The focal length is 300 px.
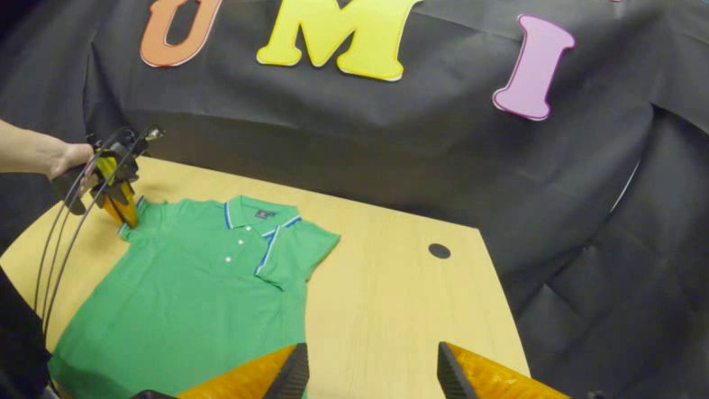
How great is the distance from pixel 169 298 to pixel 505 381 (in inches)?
18.06

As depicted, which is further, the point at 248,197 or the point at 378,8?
the point at 248,197

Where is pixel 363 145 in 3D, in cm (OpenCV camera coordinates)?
(2.1, -14.7, 67.8)

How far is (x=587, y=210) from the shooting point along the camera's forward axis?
61.1cm

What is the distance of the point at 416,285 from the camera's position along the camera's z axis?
0.507m

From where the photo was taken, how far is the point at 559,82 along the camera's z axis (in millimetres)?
486

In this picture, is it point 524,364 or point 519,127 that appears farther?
point 519,127

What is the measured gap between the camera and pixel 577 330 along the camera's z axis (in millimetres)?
575

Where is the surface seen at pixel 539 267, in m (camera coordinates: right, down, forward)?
(0.587, 0.233, 0.755)

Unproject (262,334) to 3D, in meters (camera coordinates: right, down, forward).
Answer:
(-0.133, 0.211, 0.348)

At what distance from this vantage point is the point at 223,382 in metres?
0.088

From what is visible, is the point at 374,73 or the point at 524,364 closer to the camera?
the point at 524,364

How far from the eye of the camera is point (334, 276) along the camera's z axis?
0.495 metres

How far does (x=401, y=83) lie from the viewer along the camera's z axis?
1.911ft

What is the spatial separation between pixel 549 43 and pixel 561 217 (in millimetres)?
532

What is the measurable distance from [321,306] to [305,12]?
69.6cm

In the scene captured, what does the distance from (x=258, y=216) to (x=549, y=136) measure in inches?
28.35

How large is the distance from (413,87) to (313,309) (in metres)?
0.538

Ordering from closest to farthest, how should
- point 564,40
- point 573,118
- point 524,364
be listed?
point 524,364, point 564,40, point 573,118

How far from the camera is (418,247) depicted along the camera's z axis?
0.628m

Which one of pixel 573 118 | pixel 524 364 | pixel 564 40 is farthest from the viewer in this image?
pixel 573 118

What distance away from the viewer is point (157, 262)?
0.414m

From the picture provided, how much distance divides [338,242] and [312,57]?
1.562ft
